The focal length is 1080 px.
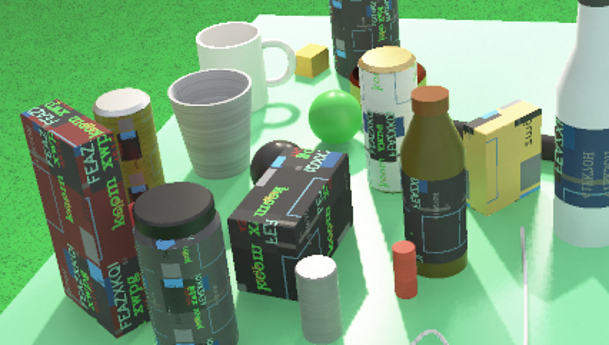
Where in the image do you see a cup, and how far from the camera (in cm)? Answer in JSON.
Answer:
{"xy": [215, 123], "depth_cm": 105.1}

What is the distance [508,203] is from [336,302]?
0.239 meters

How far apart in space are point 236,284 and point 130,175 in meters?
0.144

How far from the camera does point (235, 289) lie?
3.044ft

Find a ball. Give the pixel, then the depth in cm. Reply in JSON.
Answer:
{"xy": [335, 116], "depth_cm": 109.8}

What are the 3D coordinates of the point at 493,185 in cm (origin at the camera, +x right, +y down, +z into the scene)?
(17.0, 1.2, 97.8)

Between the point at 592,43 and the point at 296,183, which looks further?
the point at 296,183

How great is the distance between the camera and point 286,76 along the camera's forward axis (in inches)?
48.18

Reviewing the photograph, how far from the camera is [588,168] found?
35.23 inches

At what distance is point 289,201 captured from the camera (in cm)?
90.3

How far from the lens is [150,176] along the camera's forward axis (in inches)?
38.84

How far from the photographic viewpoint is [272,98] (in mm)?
1245

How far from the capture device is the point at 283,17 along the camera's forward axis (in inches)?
57.22

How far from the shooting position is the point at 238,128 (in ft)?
3.498

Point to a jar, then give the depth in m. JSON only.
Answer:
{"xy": [362, 6], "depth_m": 1.204}

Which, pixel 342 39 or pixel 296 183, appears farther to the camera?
pixel 342 39

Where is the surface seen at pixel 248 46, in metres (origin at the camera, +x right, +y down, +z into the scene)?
(-0.062, -0.138, 1.180)

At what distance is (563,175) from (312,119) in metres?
0.294

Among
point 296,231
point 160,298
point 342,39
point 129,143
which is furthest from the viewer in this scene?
point 342,39

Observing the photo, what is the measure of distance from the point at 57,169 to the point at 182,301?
146mm
